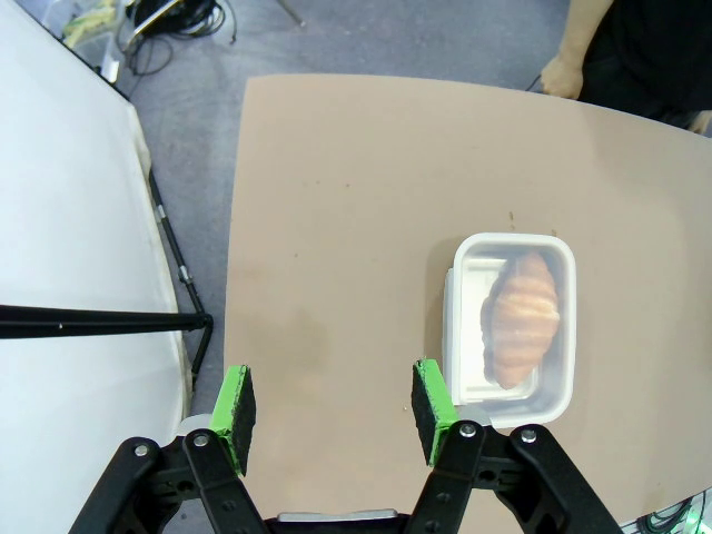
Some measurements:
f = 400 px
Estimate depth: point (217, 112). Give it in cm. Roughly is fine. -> 145 centimetres
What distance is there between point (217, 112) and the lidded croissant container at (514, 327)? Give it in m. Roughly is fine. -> 1.43 metres
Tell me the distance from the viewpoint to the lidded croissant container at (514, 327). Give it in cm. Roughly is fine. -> 42 centimetres
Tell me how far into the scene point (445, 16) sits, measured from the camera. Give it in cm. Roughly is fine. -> 145 centimetres
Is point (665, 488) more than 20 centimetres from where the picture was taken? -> yes
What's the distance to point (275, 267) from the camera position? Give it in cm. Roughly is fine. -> 43 centimetres
